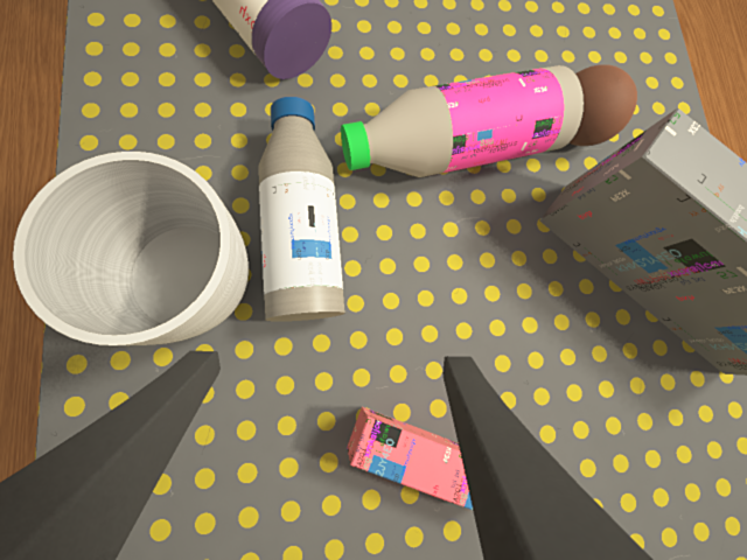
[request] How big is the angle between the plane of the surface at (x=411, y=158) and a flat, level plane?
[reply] 68 degrees.
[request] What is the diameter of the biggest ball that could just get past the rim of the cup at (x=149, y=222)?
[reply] 9 cm.
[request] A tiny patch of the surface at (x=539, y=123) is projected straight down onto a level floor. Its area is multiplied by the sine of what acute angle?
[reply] 47 degrees.
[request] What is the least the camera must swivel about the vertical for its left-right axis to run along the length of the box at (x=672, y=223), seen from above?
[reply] 40 degrees.
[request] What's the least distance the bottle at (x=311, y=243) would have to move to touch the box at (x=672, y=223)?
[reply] 16 cm.
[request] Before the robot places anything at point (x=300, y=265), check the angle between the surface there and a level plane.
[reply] 0 degrees.
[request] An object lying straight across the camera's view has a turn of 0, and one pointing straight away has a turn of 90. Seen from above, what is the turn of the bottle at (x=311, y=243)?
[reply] 84 degrees.
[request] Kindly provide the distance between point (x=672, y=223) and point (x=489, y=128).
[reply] 12 cm.
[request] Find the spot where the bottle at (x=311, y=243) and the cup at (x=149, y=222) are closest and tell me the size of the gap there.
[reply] 1 cm.
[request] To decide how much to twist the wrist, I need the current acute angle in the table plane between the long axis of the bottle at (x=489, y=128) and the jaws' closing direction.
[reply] 17 degrees.
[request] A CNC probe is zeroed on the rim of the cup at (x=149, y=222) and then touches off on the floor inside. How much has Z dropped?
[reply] 8 cm.
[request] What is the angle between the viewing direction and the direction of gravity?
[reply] 13 degrees.
